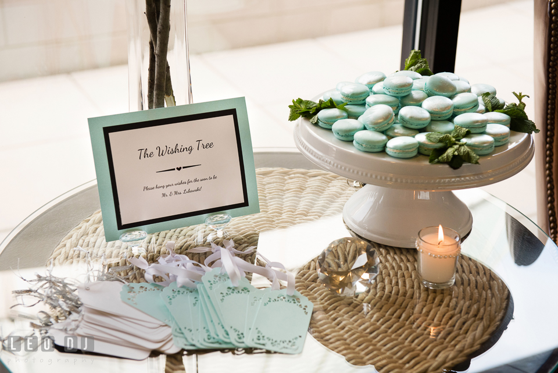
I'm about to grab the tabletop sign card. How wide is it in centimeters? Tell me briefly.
About 19.9 cm, judging by the image.
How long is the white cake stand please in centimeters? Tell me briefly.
around 27.4 cm
